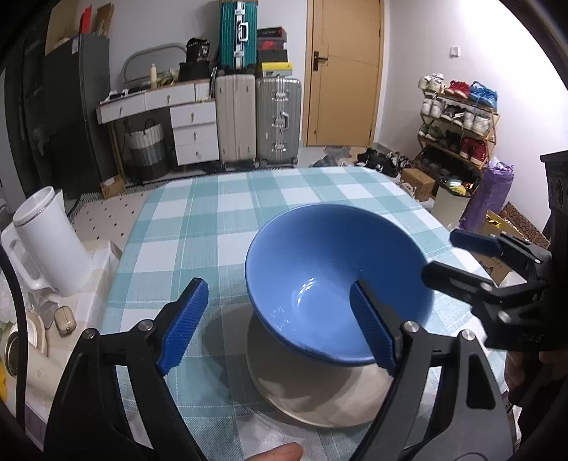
relative depth the door at (346, 71) wrt the beige plate at (319, 401) (cm) = 206.3
range the spot at (136, 318) to the checked tablecloth at (198, 220) (cm) = 28.0
the checked tablecloth at (198, 220) distance from viewpoint (cm) = 49.9
the spot at (369, 96) z distance from camera (cm) = 249.2
closest to lens, the spot at (363, 388) or the spot at (136, 318) = spot at (363, 388)
the spot at (250, 143) z distance from camera (cm) = 184.9
the spot at (313, 282) range from camera (cm) = 26.9
foreground pick, the spot at (350, 218) vs the spot at (256, 51) = spot at (350, 218)
